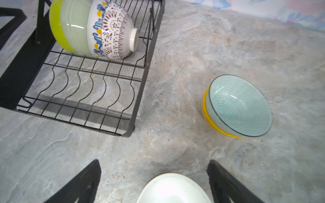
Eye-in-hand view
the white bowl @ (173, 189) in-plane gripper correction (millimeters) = 32 right; 135 down
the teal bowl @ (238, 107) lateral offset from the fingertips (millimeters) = 180 right
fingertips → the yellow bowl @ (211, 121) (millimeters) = 159
